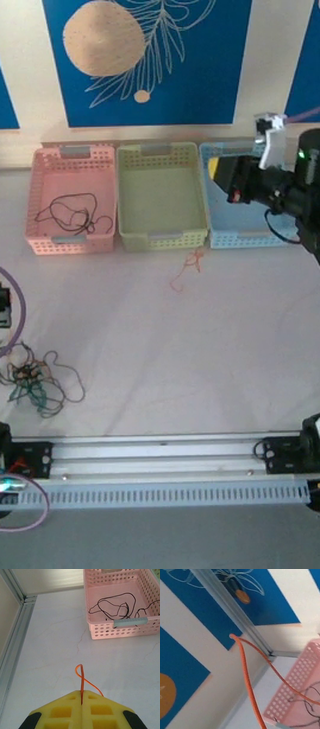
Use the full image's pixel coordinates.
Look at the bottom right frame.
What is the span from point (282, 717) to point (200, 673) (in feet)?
1.170

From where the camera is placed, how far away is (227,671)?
887 mm

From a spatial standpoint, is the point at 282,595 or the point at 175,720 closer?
the point at 282,595

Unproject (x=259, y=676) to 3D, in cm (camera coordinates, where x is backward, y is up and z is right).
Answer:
(-89.0, -11.2, 7.8)

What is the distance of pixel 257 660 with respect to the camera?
0.959 m

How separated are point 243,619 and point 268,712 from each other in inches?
16.65

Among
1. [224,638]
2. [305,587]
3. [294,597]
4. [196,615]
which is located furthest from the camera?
[224,638]

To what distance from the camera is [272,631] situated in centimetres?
85.0

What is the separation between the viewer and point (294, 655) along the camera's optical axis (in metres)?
0.833

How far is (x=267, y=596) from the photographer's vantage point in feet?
2.329

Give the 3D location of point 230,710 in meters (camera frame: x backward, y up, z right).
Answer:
(-0.835, -0.231, -0.035)

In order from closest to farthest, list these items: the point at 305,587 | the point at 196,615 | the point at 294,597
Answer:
1. the point at 305,587
2. the point at 294,597
3. the point at 196,615

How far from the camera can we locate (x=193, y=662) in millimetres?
816

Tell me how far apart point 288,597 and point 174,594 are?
1.240ft

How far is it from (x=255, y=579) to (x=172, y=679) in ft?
1.387

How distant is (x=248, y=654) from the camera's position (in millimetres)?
938

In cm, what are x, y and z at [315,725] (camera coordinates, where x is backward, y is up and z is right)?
(-53.7, -19.6, 19.1)

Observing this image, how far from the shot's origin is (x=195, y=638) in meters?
0.818

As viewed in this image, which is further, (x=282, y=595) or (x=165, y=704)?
(x=165, y=704)

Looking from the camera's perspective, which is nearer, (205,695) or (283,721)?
(283,721)

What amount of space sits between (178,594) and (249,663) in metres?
0.372

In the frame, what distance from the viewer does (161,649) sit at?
76.1cm

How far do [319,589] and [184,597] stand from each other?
453mm
